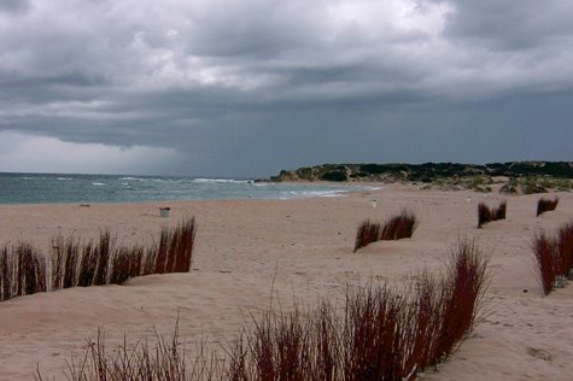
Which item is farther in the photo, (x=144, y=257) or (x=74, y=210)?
(x=74, y=210)

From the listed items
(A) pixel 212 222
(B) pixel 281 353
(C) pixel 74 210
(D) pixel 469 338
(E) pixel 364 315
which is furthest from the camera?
(C) pixel 74 210

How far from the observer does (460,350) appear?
6.33 meters

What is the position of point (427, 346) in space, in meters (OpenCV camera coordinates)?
(1.20, 1.34, 5.58)

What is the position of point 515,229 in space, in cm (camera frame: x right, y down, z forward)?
(723, 125, 2096)

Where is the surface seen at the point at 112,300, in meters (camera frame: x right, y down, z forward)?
(-2.41, 1.53, 8.52)

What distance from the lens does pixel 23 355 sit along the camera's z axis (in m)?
6.27

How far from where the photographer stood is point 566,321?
8.53 meters

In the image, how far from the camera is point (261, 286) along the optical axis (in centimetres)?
1011

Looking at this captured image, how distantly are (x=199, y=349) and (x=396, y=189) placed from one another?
52761 mm

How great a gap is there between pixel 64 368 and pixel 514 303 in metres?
6.71

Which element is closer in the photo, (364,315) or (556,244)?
(364,315)

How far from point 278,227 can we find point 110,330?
15.9 meters

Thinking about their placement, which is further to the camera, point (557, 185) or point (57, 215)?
point (557, 185)

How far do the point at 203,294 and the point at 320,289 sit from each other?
214cm

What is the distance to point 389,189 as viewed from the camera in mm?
58479

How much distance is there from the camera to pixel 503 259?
549 inches

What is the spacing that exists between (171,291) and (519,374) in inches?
203

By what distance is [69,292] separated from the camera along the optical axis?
28.5 feet

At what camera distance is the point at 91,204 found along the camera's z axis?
35547 millimetres

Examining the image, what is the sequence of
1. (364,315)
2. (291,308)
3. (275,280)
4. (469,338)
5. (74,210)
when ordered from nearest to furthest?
(364,315) → (469,338) → (291,308) → (275,280) → (74,210)

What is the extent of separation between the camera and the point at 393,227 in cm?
1733

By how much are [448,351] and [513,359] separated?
64cm
